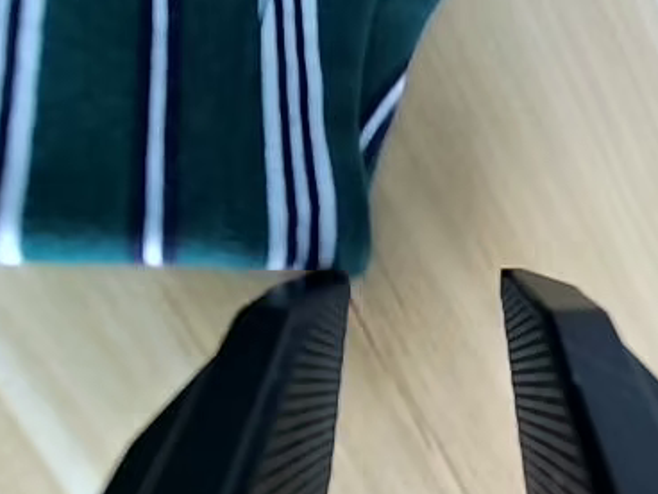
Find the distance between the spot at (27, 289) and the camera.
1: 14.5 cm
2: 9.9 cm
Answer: 2
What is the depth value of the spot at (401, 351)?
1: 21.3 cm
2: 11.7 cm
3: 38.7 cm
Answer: 2
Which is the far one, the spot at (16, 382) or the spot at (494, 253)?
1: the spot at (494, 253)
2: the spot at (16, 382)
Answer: 1
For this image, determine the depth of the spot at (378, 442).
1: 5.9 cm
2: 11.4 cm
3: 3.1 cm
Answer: 2
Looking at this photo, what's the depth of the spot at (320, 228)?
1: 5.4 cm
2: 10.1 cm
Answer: 2
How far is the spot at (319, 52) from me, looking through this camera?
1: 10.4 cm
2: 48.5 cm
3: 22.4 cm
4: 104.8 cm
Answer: 1
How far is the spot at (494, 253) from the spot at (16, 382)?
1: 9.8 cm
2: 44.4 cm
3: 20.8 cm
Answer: 1
